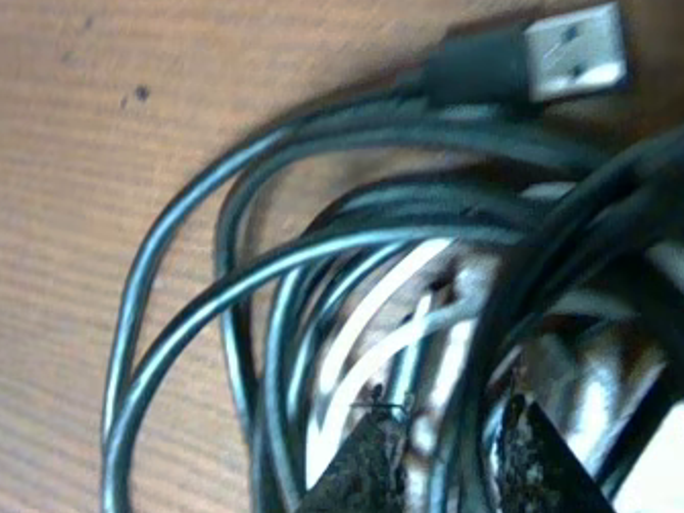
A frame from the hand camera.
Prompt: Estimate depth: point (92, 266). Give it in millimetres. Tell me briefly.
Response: 170 mm, roughly.

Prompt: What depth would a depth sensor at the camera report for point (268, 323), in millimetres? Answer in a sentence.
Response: That's 131 mm.

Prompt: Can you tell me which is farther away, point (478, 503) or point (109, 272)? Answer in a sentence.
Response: I'd go with point (109, 272).

